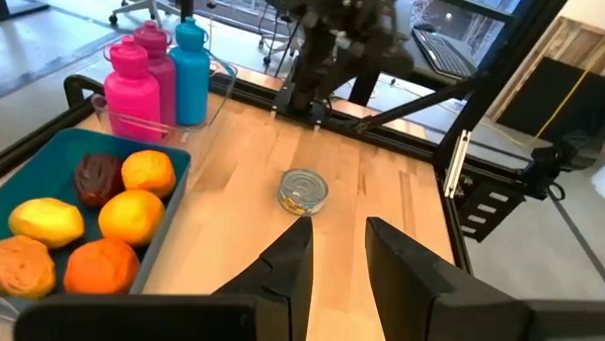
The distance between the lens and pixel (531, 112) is 3.54 m.
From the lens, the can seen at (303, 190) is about 0.56 m away.
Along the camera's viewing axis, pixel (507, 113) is 3.63 m out.
